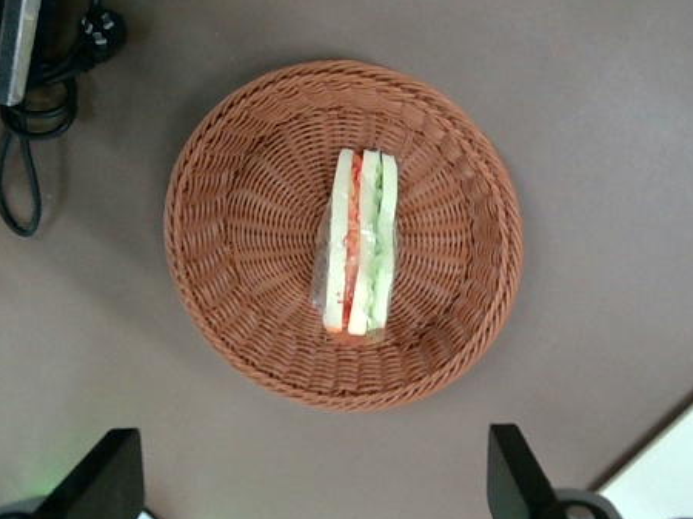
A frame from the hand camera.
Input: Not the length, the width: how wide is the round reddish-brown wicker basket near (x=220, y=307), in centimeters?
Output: Around 29 centimeters.
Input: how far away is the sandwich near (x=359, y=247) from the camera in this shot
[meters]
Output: Around 0.44 meters.
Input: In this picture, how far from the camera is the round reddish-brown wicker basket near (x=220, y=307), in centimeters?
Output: Around 53 centimeters.
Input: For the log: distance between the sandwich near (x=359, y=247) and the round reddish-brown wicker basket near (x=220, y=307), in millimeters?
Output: Around 165 millimeters.
